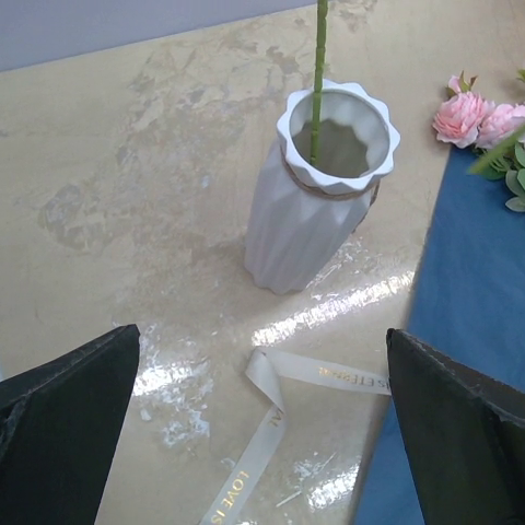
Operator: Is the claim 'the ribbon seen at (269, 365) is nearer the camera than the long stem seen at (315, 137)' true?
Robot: No
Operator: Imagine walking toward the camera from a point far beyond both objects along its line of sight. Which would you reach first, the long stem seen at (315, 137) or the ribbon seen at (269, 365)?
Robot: The ribbon
